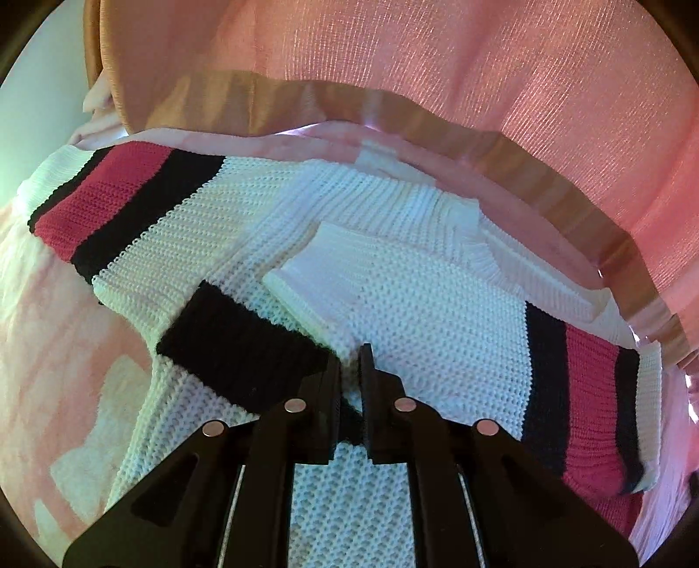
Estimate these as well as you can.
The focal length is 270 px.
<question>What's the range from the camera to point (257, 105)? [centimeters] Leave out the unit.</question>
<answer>21.4</answer>
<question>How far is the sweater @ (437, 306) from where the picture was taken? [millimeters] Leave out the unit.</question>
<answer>155</answer>
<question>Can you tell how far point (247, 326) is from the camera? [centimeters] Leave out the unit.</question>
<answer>13.1</answer>
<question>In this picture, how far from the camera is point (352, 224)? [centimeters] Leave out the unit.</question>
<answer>18.8</answer>
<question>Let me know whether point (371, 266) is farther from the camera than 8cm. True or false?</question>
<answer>True.</answer>
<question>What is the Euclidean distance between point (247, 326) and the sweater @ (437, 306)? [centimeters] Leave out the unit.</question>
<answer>10.8</answer>
